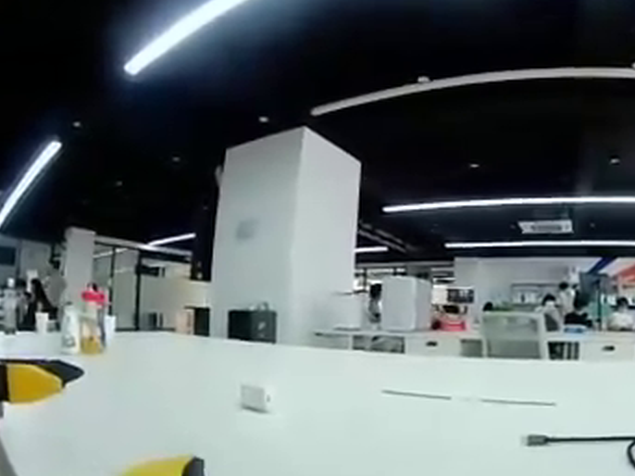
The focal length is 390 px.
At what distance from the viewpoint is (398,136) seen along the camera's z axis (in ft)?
12.62

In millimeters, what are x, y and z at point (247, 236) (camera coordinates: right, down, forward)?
(-676, -30, 3706)

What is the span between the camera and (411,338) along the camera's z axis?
8.486 feet

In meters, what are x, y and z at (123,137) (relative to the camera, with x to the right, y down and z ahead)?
(-2.288, -1.184, 4.005)

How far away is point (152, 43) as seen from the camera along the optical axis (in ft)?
7.74

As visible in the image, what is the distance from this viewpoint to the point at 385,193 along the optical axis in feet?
17.36

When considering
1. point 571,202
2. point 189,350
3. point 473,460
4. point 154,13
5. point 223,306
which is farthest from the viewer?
point 571,202

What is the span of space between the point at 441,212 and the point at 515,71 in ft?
9.86

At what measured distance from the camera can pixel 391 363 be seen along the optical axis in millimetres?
1008

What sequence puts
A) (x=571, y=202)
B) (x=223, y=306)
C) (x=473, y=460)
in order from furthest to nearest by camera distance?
(x=571, y=202) > (x=223, y=306) > (x=473, y=460)

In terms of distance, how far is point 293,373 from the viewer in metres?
0.86

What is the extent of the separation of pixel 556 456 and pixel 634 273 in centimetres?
603.2

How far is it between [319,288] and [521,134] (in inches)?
97.03

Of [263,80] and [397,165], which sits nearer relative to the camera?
[263,80]

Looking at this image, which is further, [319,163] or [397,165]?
[397,165]

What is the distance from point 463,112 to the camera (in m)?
3.25

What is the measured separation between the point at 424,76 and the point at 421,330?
194.8 centimetres

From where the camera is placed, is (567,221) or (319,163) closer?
(319,163)

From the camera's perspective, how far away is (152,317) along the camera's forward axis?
21.137 feet

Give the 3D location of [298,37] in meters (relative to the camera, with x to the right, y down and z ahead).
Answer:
(-0.223, -1.465, 2.626)

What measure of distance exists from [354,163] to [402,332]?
7.161 ft

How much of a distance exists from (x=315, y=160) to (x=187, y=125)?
143.0 centimetres

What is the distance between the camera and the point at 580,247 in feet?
15.32
